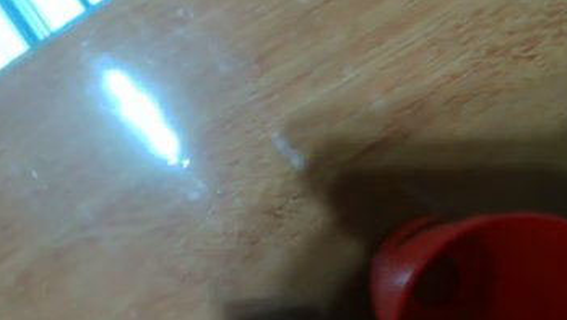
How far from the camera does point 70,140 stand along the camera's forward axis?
0.958ft

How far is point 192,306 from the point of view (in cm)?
29.6

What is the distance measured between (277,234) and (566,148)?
0.125 m

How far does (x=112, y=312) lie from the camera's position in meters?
0.294

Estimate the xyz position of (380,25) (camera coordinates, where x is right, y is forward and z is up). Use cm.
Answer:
(3.9, 30.0, 5.5)

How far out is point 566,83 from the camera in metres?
0.306

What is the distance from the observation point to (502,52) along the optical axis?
30.4 cm

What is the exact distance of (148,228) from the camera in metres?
0.294

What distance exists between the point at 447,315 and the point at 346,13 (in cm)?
13.1

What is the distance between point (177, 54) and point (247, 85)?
30mm

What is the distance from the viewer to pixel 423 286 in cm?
30.2

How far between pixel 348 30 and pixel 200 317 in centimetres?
13.1

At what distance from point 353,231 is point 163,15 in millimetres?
116

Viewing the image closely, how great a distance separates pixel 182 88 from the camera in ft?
0.967

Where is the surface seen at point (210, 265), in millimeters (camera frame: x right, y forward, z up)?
(-30, 296, -43)

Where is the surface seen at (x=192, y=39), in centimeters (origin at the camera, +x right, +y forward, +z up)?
(-3.6, 29.5, 4.8)

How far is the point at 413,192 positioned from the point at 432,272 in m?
0.034

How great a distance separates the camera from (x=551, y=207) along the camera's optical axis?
1.006 ft
